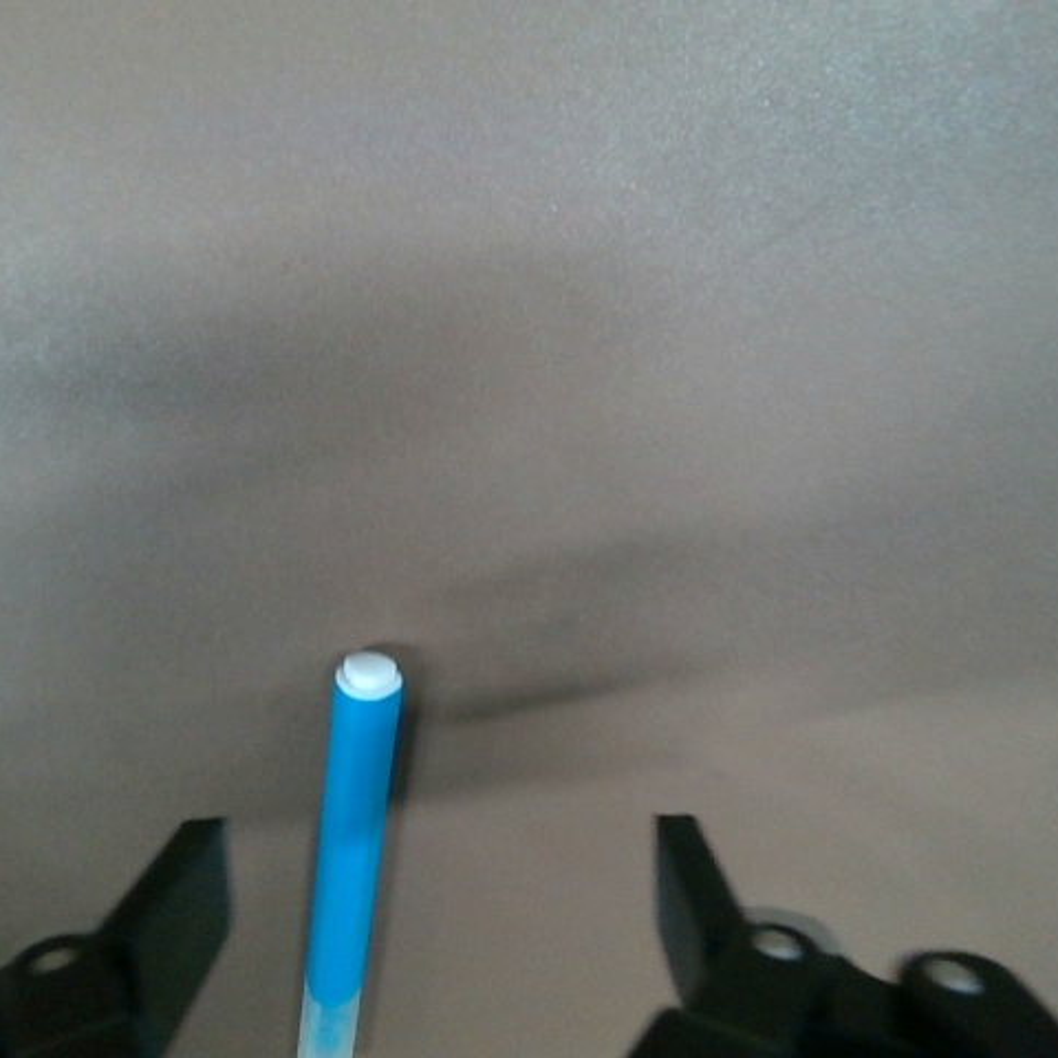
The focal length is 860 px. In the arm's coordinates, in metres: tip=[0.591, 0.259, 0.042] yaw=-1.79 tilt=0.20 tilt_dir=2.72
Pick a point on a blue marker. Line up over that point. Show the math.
Blue marker: at (366, 704)
Where the gripper would land: (458, 717)
Error right in the picture ≈ -0.020 m
Error up in the picture ≈ 0.011 m
Picture right, in the arm's axes = (cos(yaw), sin(yaw)) = (cos(-1.79), sin(-1.79)) = (-0.217, -0.976)
Picture up, in the arm's axes = (-sin(yaw), cos(yaw)) = (0.976, -0.217)
Move = error right × picture right + error up × picture up = -0.020 × (-0.217, -0.976) + 0.011 × (0.976, -0.217) = (0.015, 0.017) m
New position = tip + move = (0.591, 0.259) + (0.015, 0.017) = (0.606, 0.276) m
Distance to move = √(0.015² + 0.017²) = 0.023 m
Lined up before the move (within 0.02 m)? 0.023 ≥ 0.02, so no
